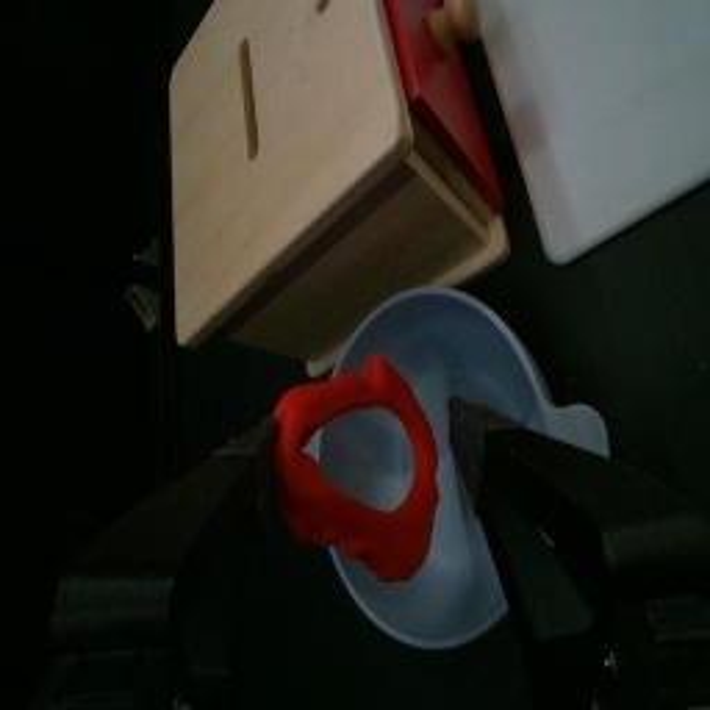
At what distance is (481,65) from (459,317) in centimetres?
12.5

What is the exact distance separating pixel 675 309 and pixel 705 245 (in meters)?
0.021

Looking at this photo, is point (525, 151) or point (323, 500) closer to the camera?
point (323, 500)

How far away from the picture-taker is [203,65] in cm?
23.9

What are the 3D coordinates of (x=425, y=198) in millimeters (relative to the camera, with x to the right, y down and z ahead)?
(30, -50, 182)

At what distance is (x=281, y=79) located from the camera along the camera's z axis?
192mm

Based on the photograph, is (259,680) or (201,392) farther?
(201,392)

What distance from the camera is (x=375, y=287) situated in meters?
0.229

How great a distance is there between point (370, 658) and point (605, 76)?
0.843ft

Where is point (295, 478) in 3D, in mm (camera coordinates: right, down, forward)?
(-18, 29, 135)

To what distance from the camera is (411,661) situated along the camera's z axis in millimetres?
230

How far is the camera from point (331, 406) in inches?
5.77

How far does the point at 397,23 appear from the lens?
0.537 ft

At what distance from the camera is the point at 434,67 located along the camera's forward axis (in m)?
0.183

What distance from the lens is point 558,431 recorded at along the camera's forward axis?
151mm

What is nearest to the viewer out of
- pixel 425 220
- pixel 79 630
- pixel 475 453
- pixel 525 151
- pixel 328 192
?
pixel 79 630

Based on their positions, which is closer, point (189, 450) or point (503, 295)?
point (503, 295)

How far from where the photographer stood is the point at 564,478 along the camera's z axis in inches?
3.47

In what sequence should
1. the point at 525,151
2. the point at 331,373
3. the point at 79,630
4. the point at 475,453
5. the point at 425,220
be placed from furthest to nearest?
1. the point at 331,373
2. the point at 525,151
3. the point at 425,220
4. the point at 475,453
5. the point at 79,630

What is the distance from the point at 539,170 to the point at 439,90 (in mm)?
69

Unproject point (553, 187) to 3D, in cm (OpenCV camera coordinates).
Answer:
(9.7, -6.2, 21.0)

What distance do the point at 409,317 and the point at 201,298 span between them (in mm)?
103

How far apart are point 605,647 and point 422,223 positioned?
148 millimetres
